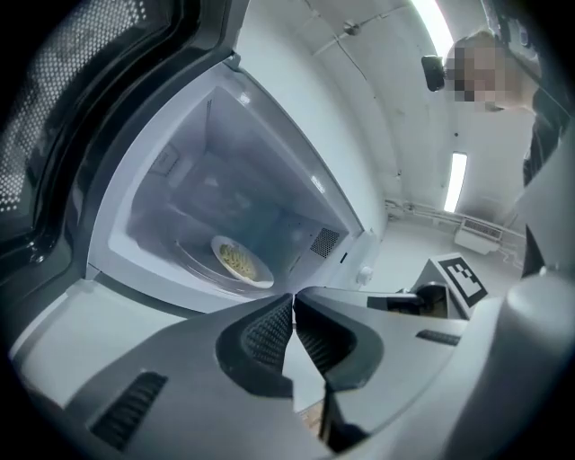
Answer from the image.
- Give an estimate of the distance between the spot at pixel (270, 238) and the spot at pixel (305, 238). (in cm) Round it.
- About 12 centimetres.
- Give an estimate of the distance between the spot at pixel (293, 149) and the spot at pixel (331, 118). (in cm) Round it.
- About 201 centimetres.
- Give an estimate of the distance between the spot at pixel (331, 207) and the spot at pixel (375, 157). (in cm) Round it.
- About 290 centimetres.
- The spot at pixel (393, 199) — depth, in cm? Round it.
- About 281 centimetres.
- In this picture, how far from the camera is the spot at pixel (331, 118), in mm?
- About 1472 millimetres.
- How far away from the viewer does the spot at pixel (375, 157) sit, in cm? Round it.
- About 219 centimetres.
